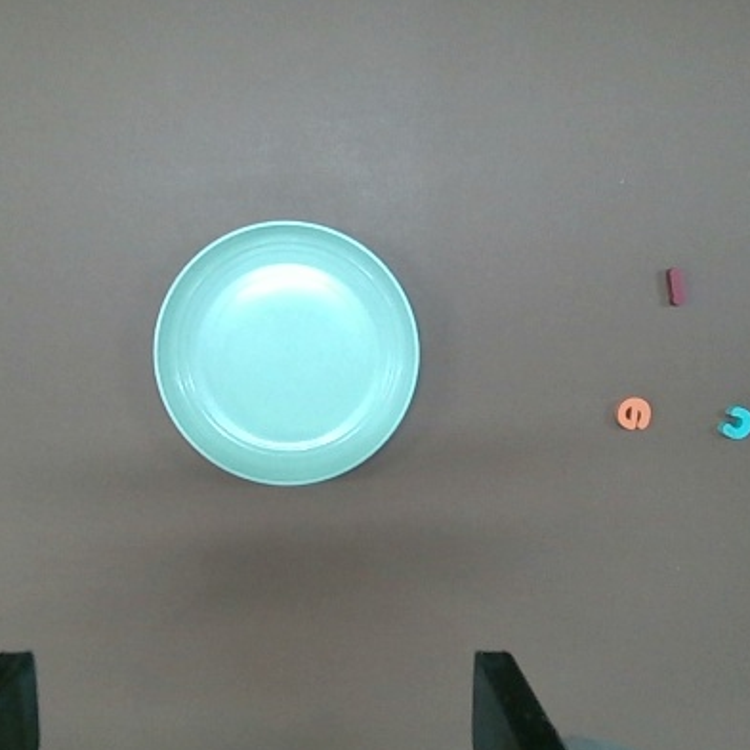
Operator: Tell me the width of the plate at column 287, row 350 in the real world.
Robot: Somewhere near 7.8 in.
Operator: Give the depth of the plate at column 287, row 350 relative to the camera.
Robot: It's roughly 22.6 in from the lens.
